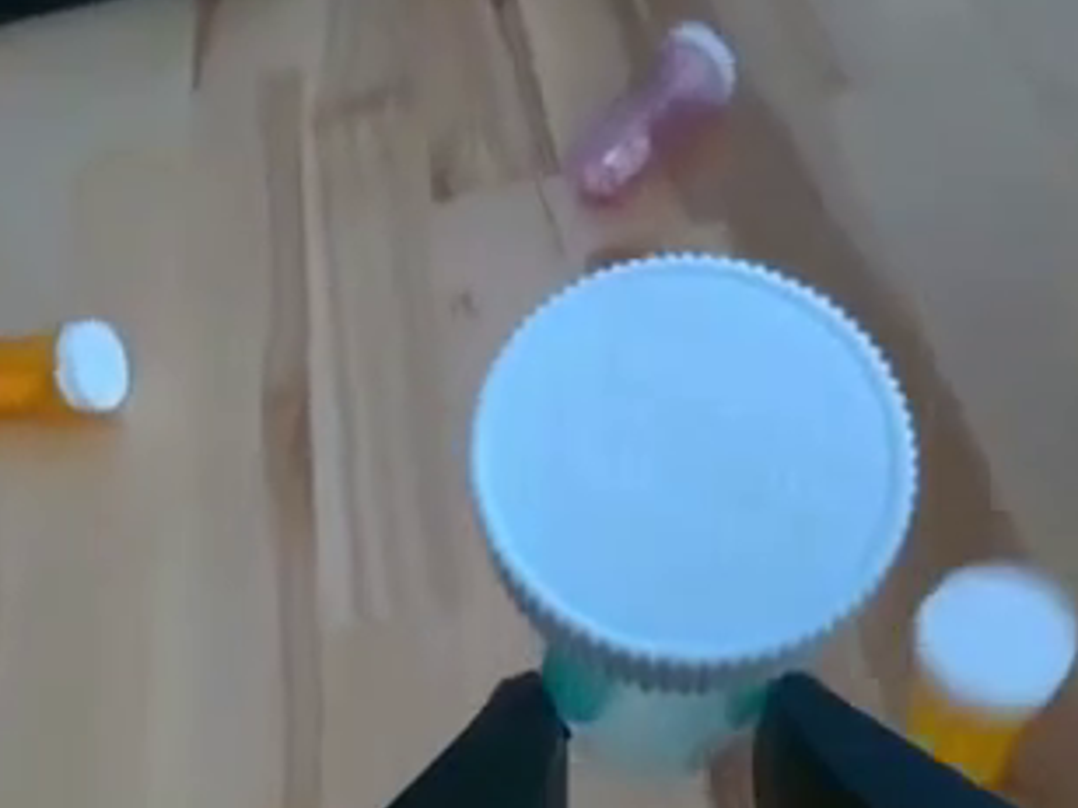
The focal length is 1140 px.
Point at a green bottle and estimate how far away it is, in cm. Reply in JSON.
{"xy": [691, 508], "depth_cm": 6.8}
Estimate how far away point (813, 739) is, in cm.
8.8
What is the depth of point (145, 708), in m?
0.28
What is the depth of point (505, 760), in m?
0.08
